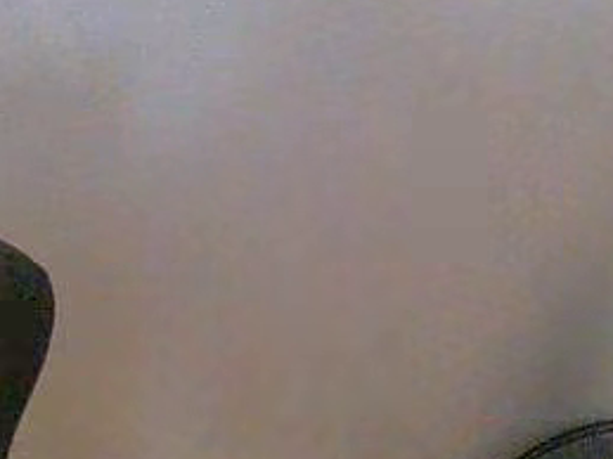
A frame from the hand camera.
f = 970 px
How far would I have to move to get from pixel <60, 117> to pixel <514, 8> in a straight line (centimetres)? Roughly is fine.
19 cm
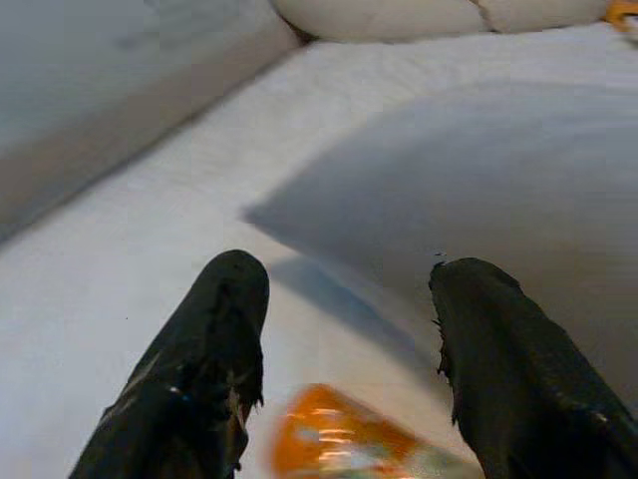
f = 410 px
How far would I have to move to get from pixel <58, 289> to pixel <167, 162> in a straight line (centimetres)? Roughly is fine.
25 cm
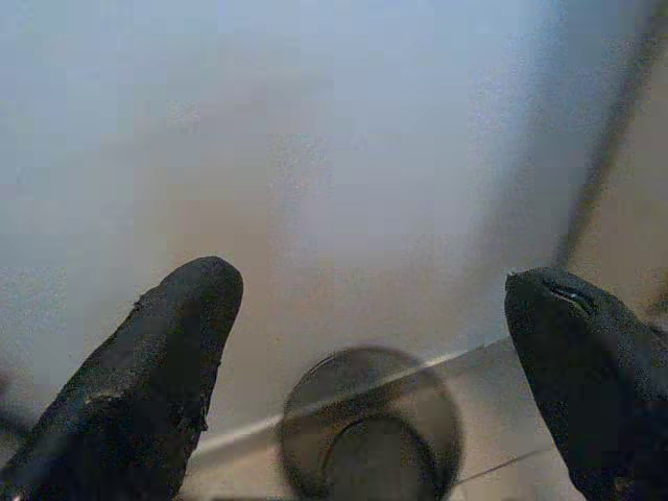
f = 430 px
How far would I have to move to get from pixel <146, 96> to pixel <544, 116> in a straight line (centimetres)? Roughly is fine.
40 cm
